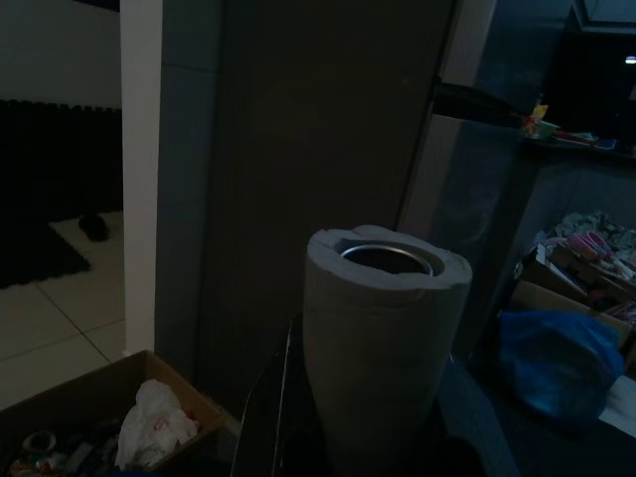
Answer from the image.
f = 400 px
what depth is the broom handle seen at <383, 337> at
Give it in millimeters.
Looks like 60 millimeters.
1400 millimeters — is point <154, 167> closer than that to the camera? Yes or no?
Yes.
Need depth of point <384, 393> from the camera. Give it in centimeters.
Approximately 6.5 centimeters.
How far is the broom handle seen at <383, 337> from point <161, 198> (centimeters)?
That's roughly 93.6 centimeters.
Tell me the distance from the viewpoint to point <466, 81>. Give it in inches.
Looks like 22.7 inches.
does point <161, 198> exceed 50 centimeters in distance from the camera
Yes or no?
Yes.
